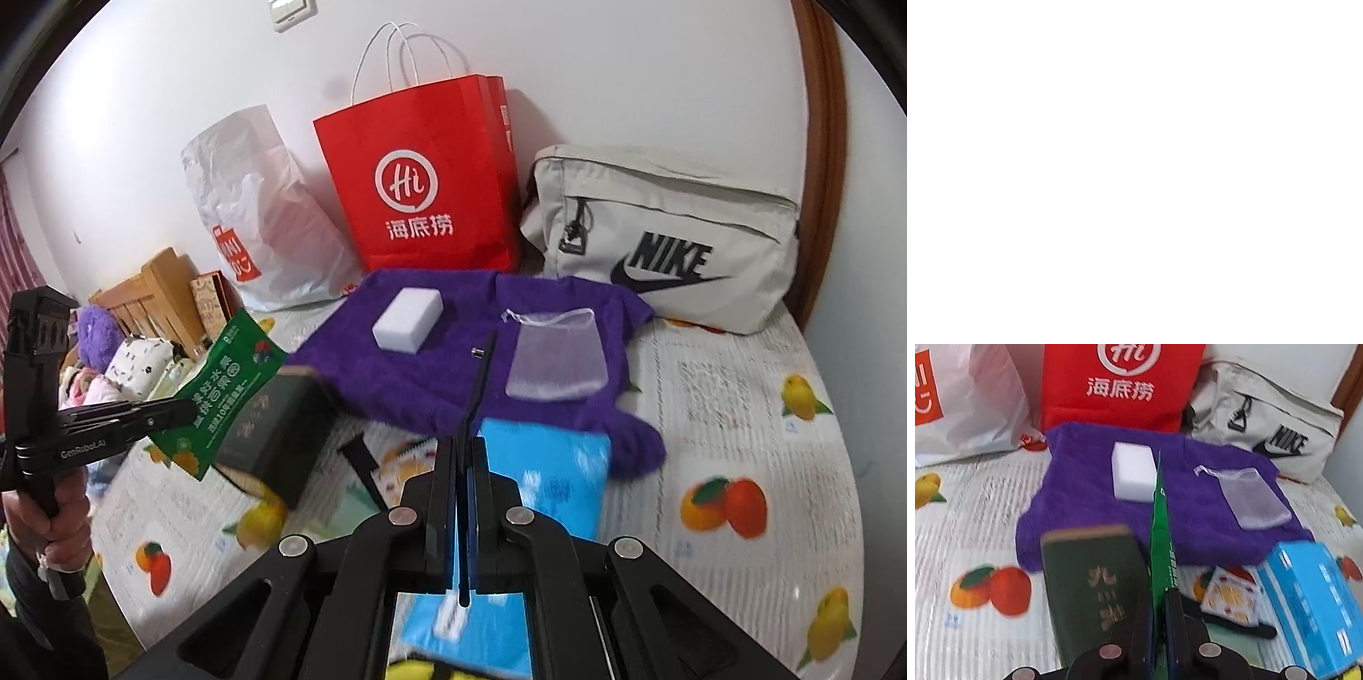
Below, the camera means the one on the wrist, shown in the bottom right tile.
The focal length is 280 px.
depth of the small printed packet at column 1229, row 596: 0.28 m
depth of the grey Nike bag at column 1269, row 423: 0.43 m
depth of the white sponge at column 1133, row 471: 0.33 m
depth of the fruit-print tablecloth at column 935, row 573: 0.21 m
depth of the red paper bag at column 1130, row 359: 0.33 m
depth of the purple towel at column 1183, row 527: 0.29 m
